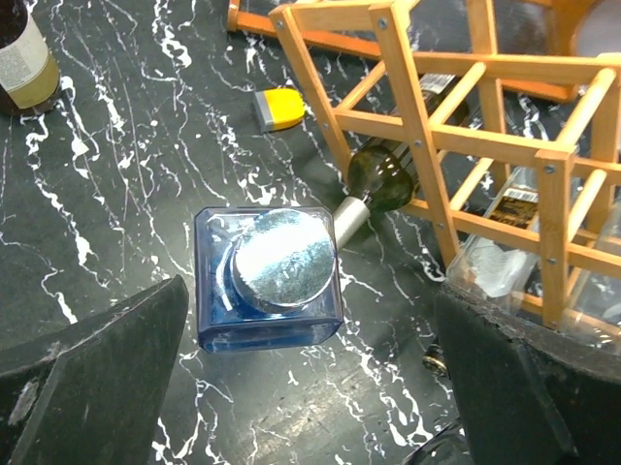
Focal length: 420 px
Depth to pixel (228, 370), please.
I'd say 0.414 meters.
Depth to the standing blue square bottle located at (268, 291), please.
I'd say 0.134 meters.
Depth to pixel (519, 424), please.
I'd say 0.087 meters.
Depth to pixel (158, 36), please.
I'd say 0.493 meters.
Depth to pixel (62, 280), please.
I'd say 0.399 meters.
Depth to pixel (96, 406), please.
I'd say 0.089 meters.
